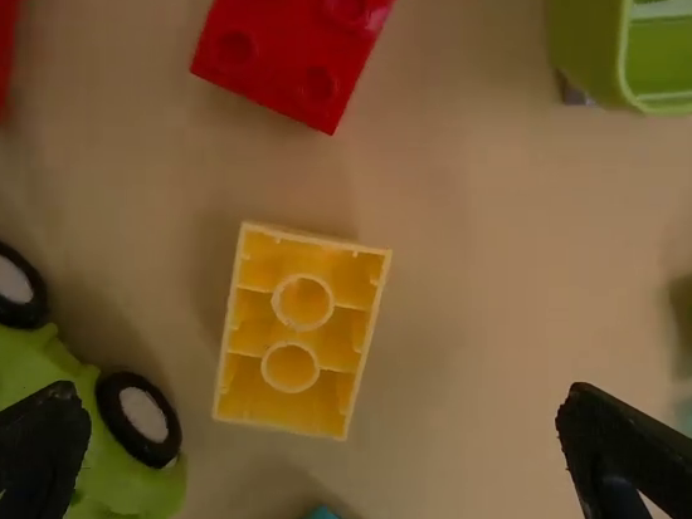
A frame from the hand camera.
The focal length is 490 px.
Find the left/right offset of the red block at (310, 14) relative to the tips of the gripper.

0.2 centimetres to the left

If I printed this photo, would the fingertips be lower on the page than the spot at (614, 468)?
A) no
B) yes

A)

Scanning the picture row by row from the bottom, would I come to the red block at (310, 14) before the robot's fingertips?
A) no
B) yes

A)

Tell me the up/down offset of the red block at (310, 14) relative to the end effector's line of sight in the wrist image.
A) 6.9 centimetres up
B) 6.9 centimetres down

A)

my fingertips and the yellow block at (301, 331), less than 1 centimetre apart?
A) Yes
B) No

B)

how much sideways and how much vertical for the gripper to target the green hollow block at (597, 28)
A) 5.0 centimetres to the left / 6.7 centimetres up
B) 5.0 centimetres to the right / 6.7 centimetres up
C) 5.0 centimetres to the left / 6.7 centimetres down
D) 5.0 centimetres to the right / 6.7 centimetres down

B)

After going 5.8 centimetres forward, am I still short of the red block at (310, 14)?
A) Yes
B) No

B)

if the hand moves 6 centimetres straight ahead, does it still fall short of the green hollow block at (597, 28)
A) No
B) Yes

A)

